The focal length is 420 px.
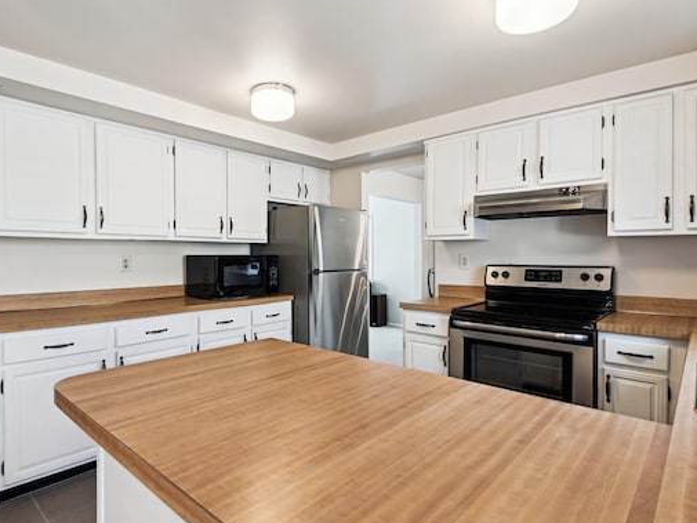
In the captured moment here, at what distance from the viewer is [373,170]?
4.17 meters

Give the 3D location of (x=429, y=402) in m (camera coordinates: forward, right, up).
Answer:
(1.06, 0.20, -0.35)

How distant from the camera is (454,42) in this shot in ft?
7.33

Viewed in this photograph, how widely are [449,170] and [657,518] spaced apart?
290 centimetres

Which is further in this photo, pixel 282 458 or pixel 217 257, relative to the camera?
pixel 217 257

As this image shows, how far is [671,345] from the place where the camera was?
220 cm

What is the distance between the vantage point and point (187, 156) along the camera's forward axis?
312cm

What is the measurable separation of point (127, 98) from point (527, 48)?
2330 mm

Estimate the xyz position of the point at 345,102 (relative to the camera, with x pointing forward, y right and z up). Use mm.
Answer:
(3008, -30, 1114)

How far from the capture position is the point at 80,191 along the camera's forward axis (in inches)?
99.1

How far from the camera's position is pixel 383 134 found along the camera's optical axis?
12.1 feet

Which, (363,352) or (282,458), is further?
(363,352)

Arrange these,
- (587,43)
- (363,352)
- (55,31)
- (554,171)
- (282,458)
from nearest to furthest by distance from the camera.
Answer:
1. (282,458)
2. (55,31)
3. (587,43)
4. (554,171)
5. (363,352)

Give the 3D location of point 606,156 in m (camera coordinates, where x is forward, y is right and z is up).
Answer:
(2.70, 1.54, 0.63)

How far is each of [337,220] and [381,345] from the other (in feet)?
8.42

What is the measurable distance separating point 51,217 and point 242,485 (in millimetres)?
2440

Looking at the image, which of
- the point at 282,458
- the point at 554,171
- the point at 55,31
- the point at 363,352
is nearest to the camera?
the point at 282,458

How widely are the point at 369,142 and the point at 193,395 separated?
3094mm

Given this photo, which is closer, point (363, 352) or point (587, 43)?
point (587, 43)

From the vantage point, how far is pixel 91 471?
7.59ft

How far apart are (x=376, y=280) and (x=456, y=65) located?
544cm

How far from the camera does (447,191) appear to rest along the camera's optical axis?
3.29 m

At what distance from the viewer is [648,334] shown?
222cm
